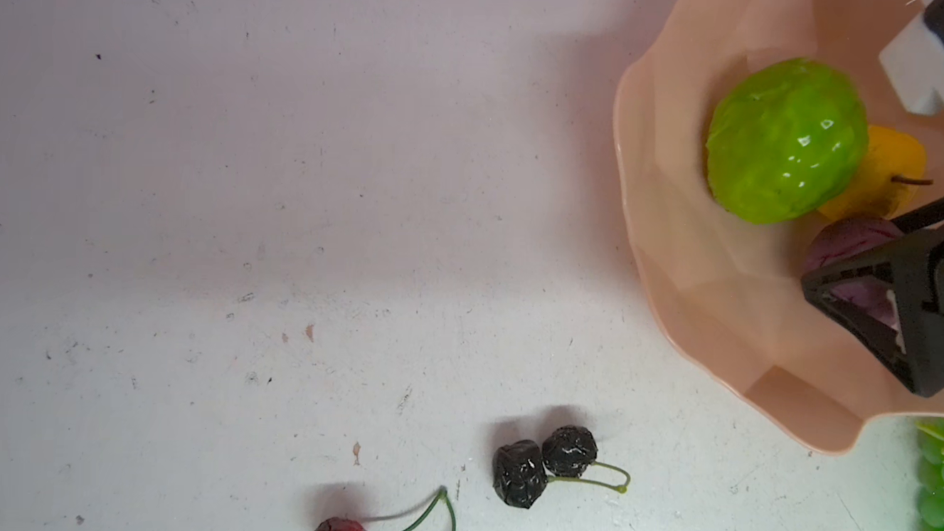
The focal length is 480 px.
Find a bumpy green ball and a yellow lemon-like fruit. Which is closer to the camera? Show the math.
Bumpy green ball: at (789, 124), depth ≈ 22.5 cm
Yellow lemon-like fruit: at (875, 196), depth ≈ 25.6 cm
Depths: 22.5 < 25.6
Closer: bumpy green ball
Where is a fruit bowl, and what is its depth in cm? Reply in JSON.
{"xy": [823, 3], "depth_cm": 26.2}
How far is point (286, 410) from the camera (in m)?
0.247
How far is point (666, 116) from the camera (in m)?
0.258
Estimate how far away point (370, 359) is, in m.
0.255
